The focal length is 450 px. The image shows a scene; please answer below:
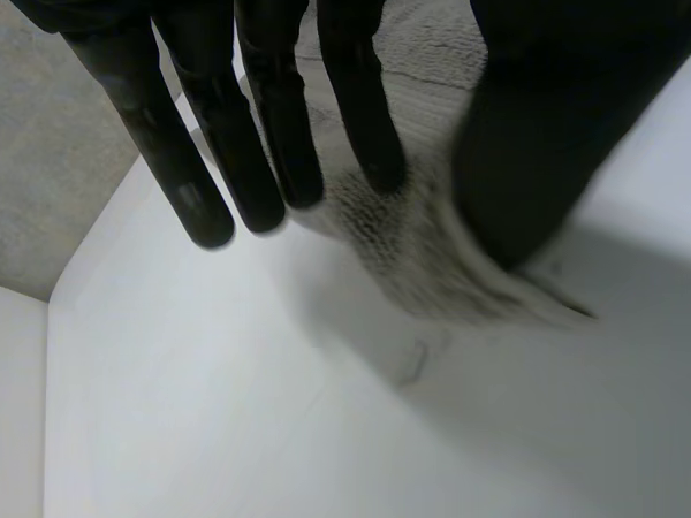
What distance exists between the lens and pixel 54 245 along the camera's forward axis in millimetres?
598

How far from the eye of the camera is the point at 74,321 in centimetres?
48.0

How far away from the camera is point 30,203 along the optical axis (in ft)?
1.861

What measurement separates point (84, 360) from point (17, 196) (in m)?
0.285

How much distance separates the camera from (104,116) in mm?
574

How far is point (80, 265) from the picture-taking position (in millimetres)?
567

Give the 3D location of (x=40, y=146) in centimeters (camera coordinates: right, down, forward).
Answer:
(-37.7, -13.9, 55.2)

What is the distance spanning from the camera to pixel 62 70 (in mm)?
536

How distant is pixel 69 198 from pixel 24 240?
77mm

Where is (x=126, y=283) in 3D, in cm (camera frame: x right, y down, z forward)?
(-20.8, 2.4, 42.5)

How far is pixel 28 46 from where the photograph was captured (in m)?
0.512

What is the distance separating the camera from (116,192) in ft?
1.980

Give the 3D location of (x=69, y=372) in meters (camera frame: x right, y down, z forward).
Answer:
(-0.263, 0.108, 0.425)

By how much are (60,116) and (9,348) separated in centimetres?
28.2

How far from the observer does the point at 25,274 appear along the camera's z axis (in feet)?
1.946

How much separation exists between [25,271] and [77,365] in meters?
0.260
